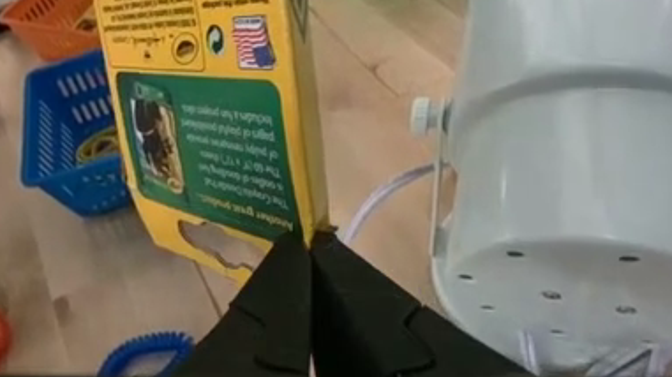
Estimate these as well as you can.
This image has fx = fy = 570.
Could you estimate how far point <373, 335> is from the camera? Report lengths in millimeters. Number only. -> 70
Between point <14, 222> and the crayon box seen at <205, 43>, what's the distance? Report lengths in millimeters. Number only. -> 323
I want the one farther from the camera, point <147, 187> or point <660, 242>. -> point <660, 242>
Distance of the crayon box seen at <205, 43> from the lens? Report lengths in millimeters. Number only. -> 113
